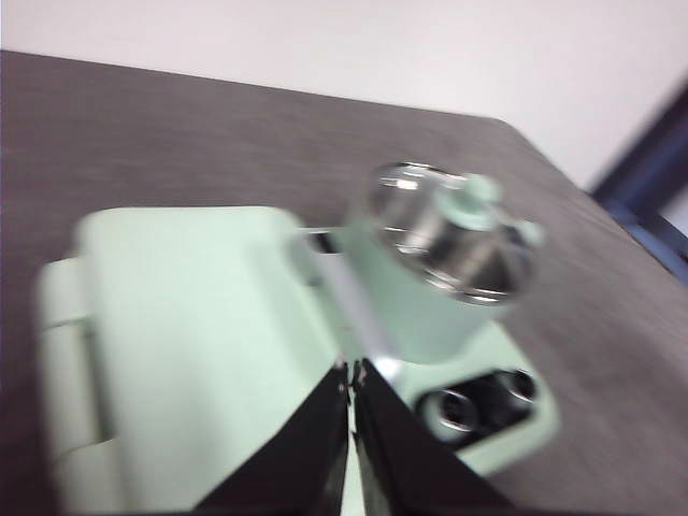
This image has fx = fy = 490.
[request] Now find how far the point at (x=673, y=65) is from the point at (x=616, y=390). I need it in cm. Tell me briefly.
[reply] Straight line: 112.4 cm.
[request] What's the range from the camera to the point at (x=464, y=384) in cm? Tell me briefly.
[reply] Looks like 40.1 cm.
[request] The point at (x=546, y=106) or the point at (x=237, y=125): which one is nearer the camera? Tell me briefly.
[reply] The closer one is the point at (x=237, y=125).
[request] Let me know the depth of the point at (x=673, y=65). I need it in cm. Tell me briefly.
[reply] It's roughly 129.6 cm from the lens.
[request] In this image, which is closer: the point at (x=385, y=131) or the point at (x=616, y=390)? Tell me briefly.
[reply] The point at (x=616, y=390) is nearer.
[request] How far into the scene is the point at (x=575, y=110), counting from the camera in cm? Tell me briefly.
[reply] Looks like 123.8 cm.
